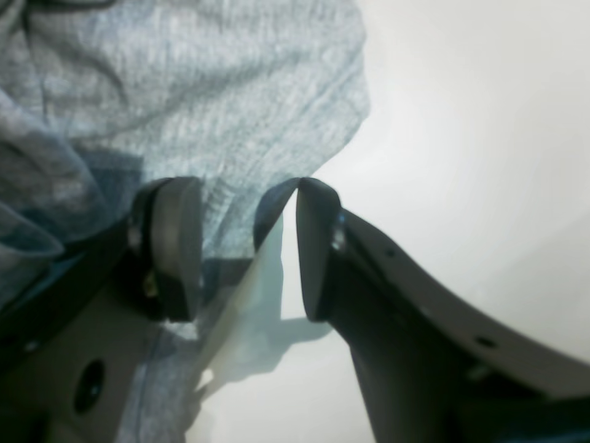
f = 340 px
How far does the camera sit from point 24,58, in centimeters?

About 8.2 cm.

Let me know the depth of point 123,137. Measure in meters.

About 0.100 m.

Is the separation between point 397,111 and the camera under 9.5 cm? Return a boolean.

False

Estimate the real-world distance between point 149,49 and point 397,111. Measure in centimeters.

About 10.0 cm.

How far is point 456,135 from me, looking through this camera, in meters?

About 0.162 m.

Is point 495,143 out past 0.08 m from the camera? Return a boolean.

True

